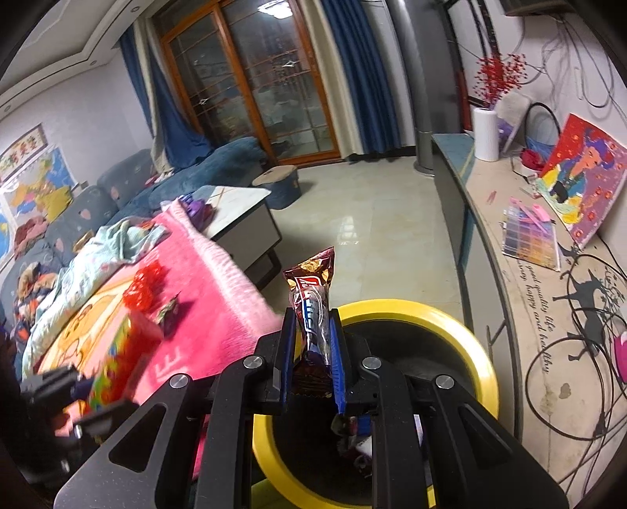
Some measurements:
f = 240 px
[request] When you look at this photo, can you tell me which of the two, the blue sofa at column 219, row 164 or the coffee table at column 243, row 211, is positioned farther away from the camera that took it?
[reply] the blue sofa
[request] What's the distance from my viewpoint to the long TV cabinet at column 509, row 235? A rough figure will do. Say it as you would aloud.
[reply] thirty-seven centimetres
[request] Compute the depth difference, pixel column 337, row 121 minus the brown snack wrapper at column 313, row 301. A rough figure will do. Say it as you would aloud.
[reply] one hundred sixty-four centimetres
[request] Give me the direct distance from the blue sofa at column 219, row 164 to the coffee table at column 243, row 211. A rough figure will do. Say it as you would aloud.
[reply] one hundred sixteen centimetres
